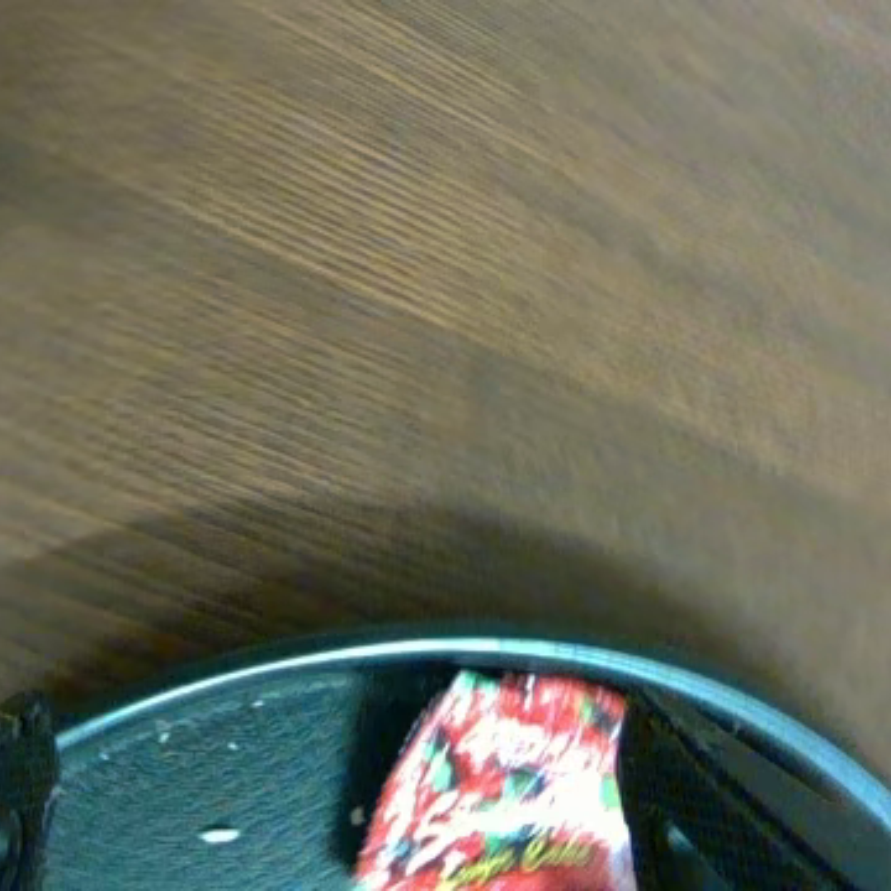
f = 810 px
Find: distance between gripper tips and the red wrapper.
Approximately 10.2 cm.
